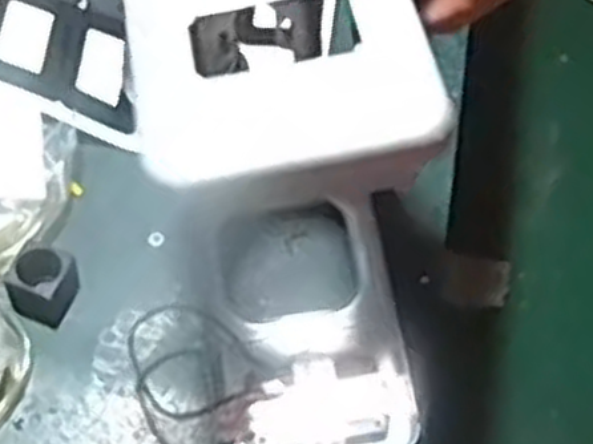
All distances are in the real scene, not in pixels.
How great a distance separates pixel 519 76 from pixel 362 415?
3.738 feet

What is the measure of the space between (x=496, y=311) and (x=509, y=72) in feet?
1.340

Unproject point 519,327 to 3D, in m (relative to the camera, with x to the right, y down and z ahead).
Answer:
(0.342, 0.163, 1.656)

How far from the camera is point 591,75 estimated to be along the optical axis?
5.907ft

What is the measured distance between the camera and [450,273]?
1627 millimetres

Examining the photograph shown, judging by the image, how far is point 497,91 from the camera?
1756 millimetres

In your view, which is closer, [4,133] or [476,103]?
[4,133]

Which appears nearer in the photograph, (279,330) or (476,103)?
(279,330)

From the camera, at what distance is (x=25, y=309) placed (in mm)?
809

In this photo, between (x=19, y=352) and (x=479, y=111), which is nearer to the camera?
(x=19, y=352)

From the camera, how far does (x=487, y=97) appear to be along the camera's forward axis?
1737 mm

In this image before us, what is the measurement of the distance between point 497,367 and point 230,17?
48.68 inches

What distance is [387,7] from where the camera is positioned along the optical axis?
19.85 inches

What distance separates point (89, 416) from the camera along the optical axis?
0.773 m

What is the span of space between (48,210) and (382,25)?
416mm

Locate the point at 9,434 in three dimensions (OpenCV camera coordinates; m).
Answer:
(-0.212, 0.157, 0.767)

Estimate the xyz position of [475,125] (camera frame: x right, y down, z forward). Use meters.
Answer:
(0.283, -0.154, 1.696)

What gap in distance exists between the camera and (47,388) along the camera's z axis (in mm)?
787

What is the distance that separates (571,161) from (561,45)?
0.693 ft

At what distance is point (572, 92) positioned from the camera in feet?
5.843

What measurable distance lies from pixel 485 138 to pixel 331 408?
1025 millimetres
